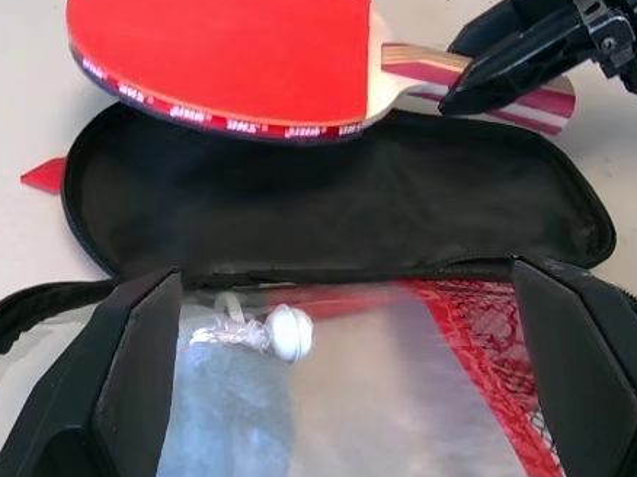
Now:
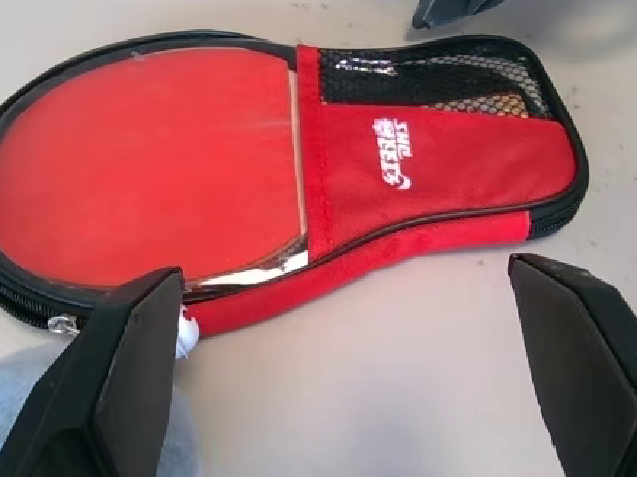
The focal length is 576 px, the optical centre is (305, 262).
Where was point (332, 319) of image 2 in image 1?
[368, 349]
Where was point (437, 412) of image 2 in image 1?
[466, 449]
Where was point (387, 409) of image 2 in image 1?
[418, 441]
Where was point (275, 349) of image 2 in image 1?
[312, 372]
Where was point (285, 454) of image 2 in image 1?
[318, 475]
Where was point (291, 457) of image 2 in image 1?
out of view
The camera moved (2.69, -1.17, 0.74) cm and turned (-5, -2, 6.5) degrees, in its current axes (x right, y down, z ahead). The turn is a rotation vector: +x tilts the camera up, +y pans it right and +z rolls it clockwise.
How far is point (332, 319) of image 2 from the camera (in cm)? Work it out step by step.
Match in image 1: (368, 349)
Lens distortion: small
Without the rotation = (368, 349) rotated by (5, 2, -6.5) degrees = (394, 290)
Disparity in x = 394 - 332 = 62 px
Pixels from centre = 394 - 305 = 89 px
Depth = (focal length * move right - pixels from centre * move ahead) / disparity = (576 * 2.69 - 89 * 0.74) / 62 = (1549.44 - 65.86) / 62 = 1483.58 / 62 = 23.9 cm
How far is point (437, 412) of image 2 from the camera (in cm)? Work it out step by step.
Match in image 1: (466, 449)
Lens distortion: small
Without the rotation = (466, 449) rotated by (5, 2, -6.5) degrees = (501, 377)
Disparity in x = 501 - 437 = 64 px
Pixels from centre = 501 - 305 = 196 px
Depth = (focal length * move right - pixels from centre * move ahead) / disparity = (576 * 2.69 - 196 * 0.74) / 64 = (1549.44 - 145.04) / 64 = 1404.4 / 64 = 21.9 cm
